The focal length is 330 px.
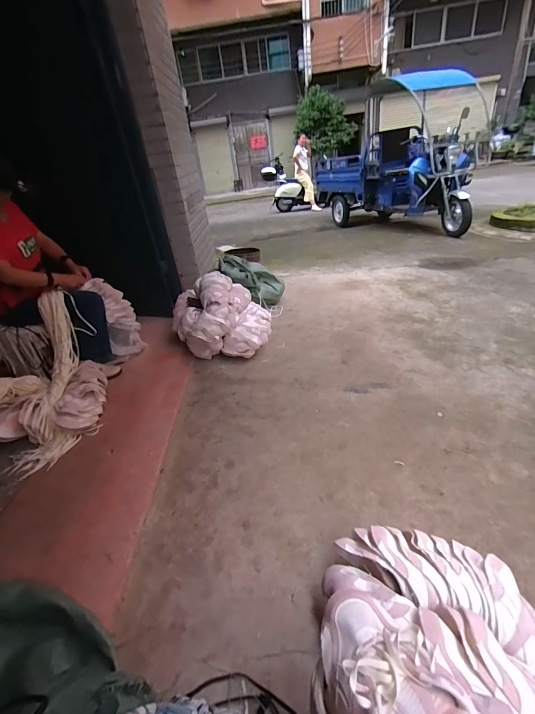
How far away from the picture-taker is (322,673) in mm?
480

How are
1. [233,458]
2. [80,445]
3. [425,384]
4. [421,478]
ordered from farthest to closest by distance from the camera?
[425,384], [80,445], [233,458], [421,478]

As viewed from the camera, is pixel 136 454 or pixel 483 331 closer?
pixel 136 454

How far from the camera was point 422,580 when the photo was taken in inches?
28.34

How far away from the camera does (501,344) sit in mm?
1872

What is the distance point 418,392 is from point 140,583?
129.3 cm

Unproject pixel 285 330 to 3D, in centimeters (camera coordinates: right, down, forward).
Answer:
(11.6, -16.6, 212.6)

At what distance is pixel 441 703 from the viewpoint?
1.262ft

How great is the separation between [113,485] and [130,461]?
108mm

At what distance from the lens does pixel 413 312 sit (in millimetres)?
2271

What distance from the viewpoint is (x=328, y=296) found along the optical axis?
8.645ft

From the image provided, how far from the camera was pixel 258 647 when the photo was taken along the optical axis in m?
0.754

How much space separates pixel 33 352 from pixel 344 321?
1774mm

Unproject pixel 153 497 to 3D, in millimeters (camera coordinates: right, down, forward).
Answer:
(-386, 475, 1133)

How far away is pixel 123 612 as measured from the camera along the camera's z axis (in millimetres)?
836

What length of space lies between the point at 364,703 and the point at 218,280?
174.4 centimetres

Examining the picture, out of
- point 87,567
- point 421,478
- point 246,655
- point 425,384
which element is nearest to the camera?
point 246,655

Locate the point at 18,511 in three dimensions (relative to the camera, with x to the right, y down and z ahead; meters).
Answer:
(-0.821, 0.508, 1.104)

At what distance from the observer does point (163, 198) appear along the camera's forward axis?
2058mm

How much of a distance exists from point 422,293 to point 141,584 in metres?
2.537

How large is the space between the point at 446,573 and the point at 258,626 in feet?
1.460

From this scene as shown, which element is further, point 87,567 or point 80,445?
point 80,445

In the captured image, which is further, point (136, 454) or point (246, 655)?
point (136, 454)
